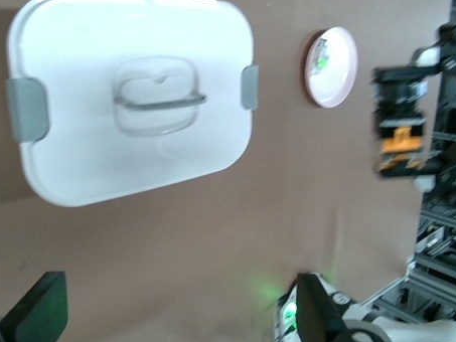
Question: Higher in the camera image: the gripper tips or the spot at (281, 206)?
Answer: the spot at (281, 206)

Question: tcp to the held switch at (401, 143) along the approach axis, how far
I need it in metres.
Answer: 0.20 metres

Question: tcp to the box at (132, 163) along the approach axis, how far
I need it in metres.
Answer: 0.32 metres

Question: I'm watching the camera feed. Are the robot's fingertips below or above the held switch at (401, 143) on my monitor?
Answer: below

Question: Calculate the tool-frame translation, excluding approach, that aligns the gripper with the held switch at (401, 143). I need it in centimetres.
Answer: right: 19 centimetres and up: 5 centimetres

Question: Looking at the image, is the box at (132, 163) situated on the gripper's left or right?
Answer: left

